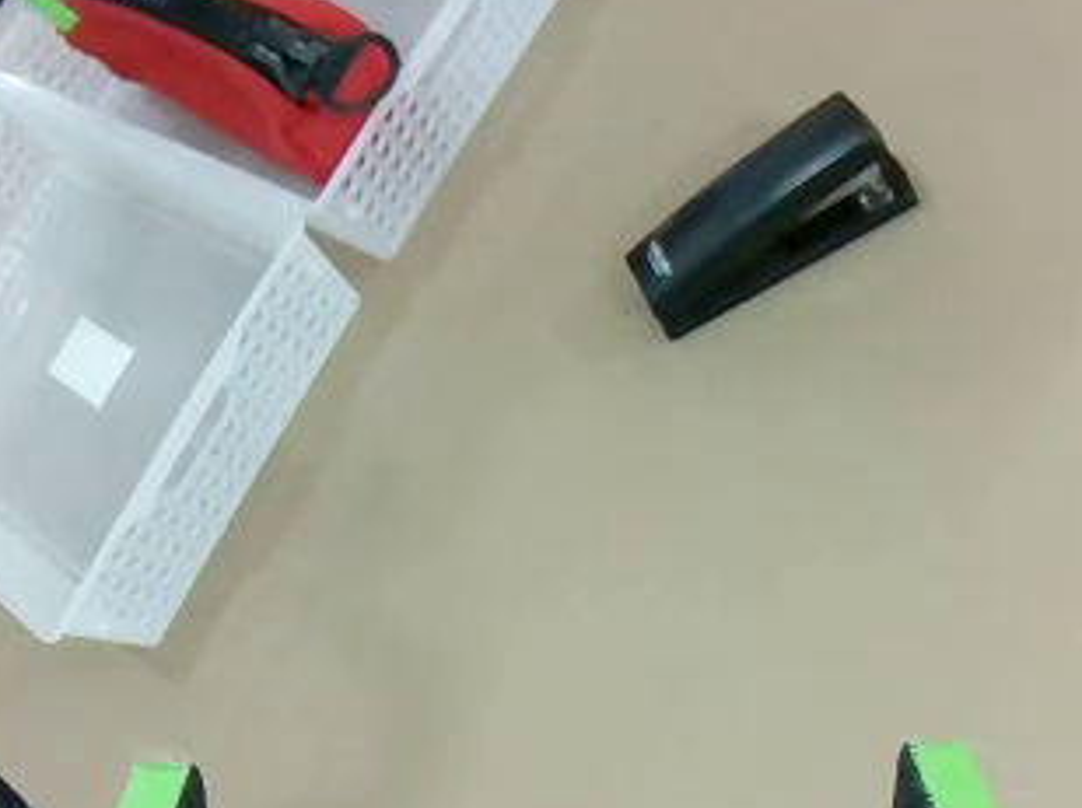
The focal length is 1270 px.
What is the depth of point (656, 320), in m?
0.510
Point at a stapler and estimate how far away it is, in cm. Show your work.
Position in the image: (775, 211)
Edges: (640, 290), (883, 144)
Apparent span = sqrt((883 - 640)**2 + (290 - 144)**2) = 283 px
Physical span ~ 11.2 cm
Depth = focal length * physical span / apparent span = 1270 * 11.2 / 283 = 50.3 cm
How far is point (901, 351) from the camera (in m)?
0.487
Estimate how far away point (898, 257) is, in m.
0.500
